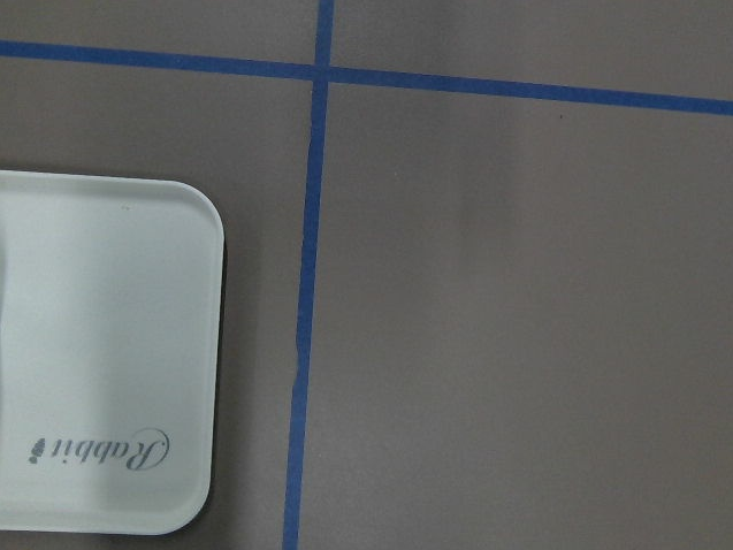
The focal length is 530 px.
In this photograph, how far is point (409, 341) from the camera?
358mm

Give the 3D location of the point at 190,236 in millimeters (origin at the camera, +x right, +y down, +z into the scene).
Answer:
(-114, -25, 345)

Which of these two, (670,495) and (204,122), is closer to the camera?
(204,122)

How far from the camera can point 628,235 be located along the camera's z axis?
366 millimetres

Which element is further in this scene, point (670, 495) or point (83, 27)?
point (670, 495)

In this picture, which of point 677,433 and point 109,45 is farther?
point 677,433

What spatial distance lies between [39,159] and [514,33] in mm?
324

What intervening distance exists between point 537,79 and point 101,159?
29.4cm

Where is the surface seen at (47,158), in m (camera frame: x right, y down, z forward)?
(-0.205, -0.075, 0.341)

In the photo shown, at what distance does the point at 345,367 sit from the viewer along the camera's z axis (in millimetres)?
355

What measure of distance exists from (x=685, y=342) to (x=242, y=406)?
12.12 inches

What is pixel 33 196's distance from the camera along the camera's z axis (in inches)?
13.31

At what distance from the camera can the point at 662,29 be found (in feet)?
1.20

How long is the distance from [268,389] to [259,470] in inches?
2.12

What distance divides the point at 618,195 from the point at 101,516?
0.41 metres

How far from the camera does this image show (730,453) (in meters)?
0.37

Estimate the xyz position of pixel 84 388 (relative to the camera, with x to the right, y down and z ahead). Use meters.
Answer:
(-0.182, 0.073, 0.343)

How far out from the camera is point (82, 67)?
341 millimetres

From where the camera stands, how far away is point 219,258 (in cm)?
34.6

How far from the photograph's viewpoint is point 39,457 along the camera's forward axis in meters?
0.34

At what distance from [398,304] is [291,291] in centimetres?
7.2
